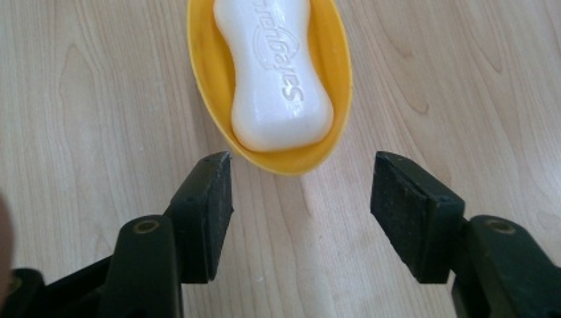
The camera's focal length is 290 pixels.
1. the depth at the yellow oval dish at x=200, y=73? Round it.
13 centimeters
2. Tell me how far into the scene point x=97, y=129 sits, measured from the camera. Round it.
18 centimeters
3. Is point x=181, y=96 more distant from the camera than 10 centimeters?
Yes
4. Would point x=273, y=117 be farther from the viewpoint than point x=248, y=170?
No
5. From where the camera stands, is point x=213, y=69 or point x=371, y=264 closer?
Point x=213, y=69
